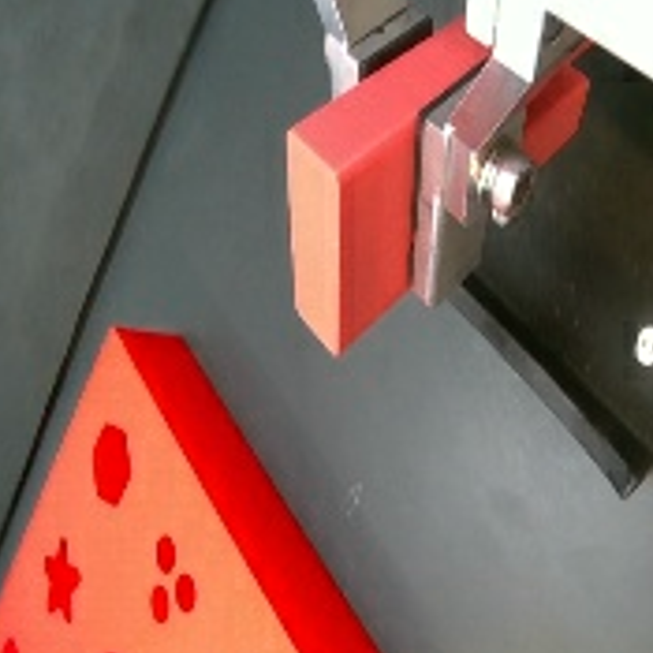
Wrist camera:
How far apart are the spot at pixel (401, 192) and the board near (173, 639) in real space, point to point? Best guess: 9.7 inches.
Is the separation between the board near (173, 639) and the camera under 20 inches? yes
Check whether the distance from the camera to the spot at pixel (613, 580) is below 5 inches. no
